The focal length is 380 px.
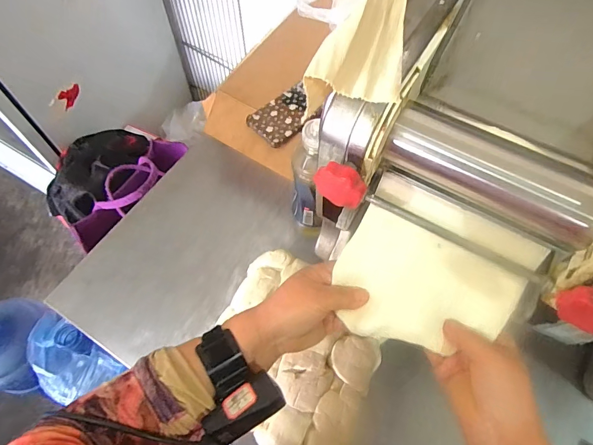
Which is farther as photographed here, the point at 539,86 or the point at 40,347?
the point at 40,347

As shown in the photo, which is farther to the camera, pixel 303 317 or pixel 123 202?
pixel 123 202

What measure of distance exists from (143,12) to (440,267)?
1.132 meters

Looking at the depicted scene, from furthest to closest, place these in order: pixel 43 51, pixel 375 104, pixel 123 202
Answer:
pixel 43 51
pixel 123 202
pixel 375 104

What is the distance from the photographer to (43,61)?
0.918 meters

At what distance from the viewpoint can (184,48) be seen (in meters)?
1.269

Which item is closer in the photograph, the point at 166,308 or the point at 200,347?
the point at 200,347

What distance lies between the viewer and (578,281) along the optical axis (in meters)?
0.296

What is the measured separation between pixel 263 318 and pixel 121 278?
35.8cm

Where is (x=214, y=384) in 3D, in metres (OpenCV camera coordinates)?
(-0.075, 0.148, 0.350)

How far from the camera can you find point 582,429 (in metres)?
0.517

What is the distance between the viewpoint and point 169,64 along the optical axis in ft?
4.145

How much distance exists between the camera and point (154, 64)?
3.991 ft

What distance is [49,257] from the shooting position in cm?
143.6

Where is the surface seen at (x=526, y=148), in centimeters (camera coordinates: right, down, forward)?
(21.0, -6.7, 34.9)

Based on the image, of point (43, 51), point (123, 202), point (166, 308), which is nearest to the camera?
point (166, 308)

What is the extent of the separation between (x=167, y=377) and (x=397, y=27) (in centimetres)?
36.0

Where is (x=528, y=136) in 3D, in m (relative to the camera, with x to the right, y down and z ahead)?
(0.215, -0.080, 0.354)

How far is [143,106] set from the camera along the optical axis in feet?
4.074

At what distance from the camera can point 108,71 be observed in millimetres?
1083

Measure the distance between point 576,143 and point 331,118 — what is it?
0.223m

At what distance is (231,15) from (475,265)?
0.956 metres

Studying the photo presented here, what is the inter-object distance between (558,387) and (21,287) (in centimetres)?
159.8
